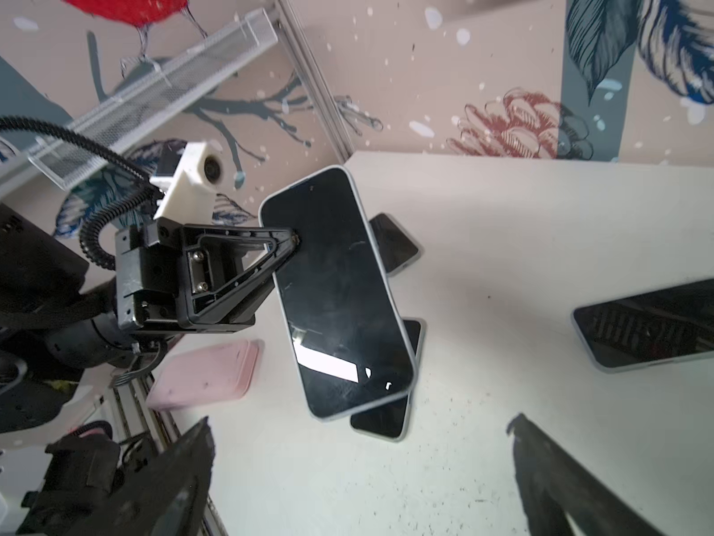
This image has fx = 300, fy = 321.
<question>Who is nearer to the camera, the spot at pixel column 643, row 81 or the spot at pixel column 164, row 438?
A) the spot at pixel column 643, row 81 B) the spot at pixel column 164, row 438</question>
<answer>A</answer>
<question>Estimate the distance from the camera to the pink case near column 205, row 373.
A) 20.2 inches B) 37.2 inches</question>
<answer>A</answer>
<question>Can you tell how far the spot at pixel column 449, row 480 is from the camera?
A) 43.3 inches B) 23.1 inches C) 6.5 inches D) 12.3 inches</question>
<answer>D</answer>
